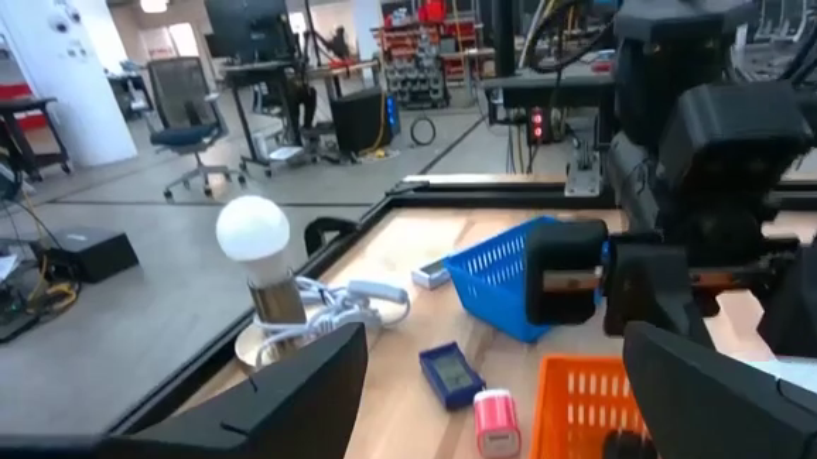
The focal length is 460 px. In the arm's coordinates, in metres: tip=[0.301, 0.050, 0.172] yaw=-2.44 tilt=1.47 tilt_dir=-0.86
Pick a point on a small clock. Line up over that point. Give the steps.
Small clock: pixel (454, 379)
Spot straight below the gripper: below the image
Offset right in the image ~ -0.032 m
Offset up in the image ~ 0.191 m
Image right, in the arm's axes = (cos(yaw), sin(yaw)) = (cos(-2.44), sin(-2.44)) = (-0.764, -0.645)
Image up, in the arm's axes = (-sin(yaw), cos(yaw)) = (0.645, -0.764)
Move = offset right * image right + offset up * image up = -0.032 * (-0.764, -0.645) + 0.191 * (0.645, -0.764) = (0.148, -0.125) m
New position = tip + move = (0.301, 0.050) + (0.148, -0.125) = (0.449, -0.075) m
Length of the move = sqrt(0.148**2 + (-0.125)**2) = 0.194 m
Already lined up (within 0.02 m)? 0.194 >= 0.02, so no
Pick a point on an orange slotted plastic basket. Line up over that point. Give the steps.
Orange slotted plastic basket: pixel (585, 397)
Spot straight below the gripper: below the image
Offset right in the image ~ 0.058 m
Offset up in the image ~ 0.142 m
Image right, in the arm's axes = (cos(yaw), sin(yaw)) = (cos(-2.44), sin(-2.44)) = (-0.764, -0.645)
Image up, in the arm's axes = (-sin(yaw), cos(yaw)) = (0.645, -0.764)
Move = offset right * image right + offset up * image up = 0.058 * (-0.764, -0.645) + 0.142 * (0.645, -0.764) = (0.047, -0.146) m
New position = tip + move = (0.301, 0.050) + (0.047, -0.146) = (0.348, -0.096) m
Length of the move = sqrt(0.047**2 + (-0.146)**2) = 0.153 m
Already lined up (within 0.02 m)? 0.153 >= 0.02, so no
